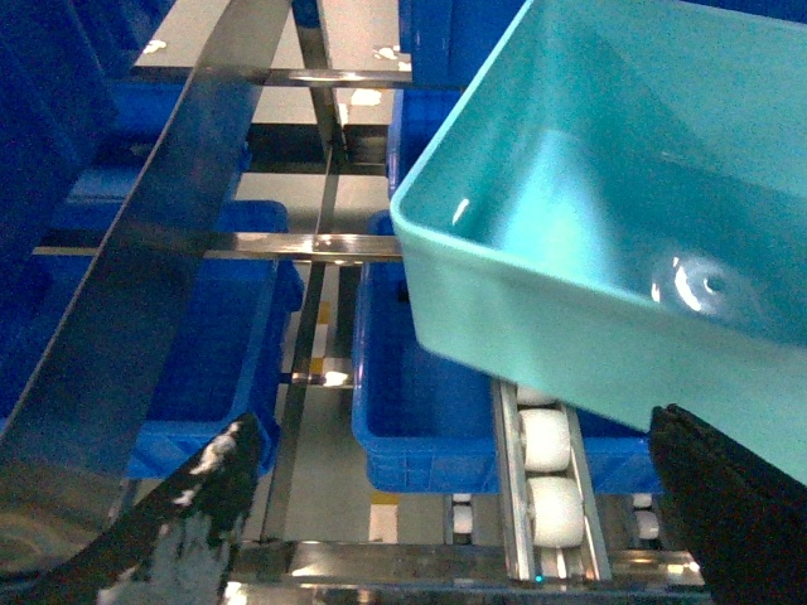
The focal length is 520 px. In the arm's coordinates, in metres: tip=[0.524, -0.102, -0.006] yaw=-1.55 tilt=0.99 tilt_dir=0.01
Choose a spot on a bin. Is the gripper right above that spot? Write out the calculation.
Bin: pixel (607, 251)
Going straight down, the gripper lands at: (433, 509)
Gap right in the image ≈ 0.129 m
Gap up in the image ≈ 0.167 m
Image right, in the arm's axes = (cos(yaw), sin(yaw)) = (cos(-1.55), sin(-1.55)) = (0.021, -1.000)
Image up, in the arm's axes = (-sin(yaw), cos(yaw)) = (1.000, 0.021)
Move = gap right × image right + gap up × image up = 0.129 × (0.021, -1.000) + 0.167 × (1.000, 0.021) = (0.170, -0.125) m
Target = tip + move = (0.524, -0.102) + (0.170, -0.125) = (0.694, -0.227) m
Length of the move = √(0.170² + (-0.125)²) = 0.211 m
Lined up (within 0.02 m)? 0.211 ≥ 0.02, so no
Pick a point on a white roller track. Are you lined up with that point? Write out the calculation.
White roller track: pixel (544, 454)
Going straight down, the gripper lands at: (433, 509)
Gap right in the image ≈ 0.054 m
Gap up in the image ≈ 0.023 m
Image right, in the arm's axes = (cos(yaw), sin(yaw)) = (cos(-1.55), sin(-1.55)) = (0.021, -1.000)
Image up, in the arm's axes = (-sin(yaw), cos(yaw)) = (1.000, 0.021)
Move = gap right × image right + gap up × image up = 0.054 × (0.021, -1.000) + 0.023 × (1.000, 0.021) = (0.024, -0.054) m
Target = tip + move = (0.524, -0.102) + (0.024, -0.054) = (0.548, -0.156) m
Length of the move = √(0.024² + (-0.054)²) = 0.059 m
Lined up (within 0.02 m)? 0.059 ≥ 0.02, so no
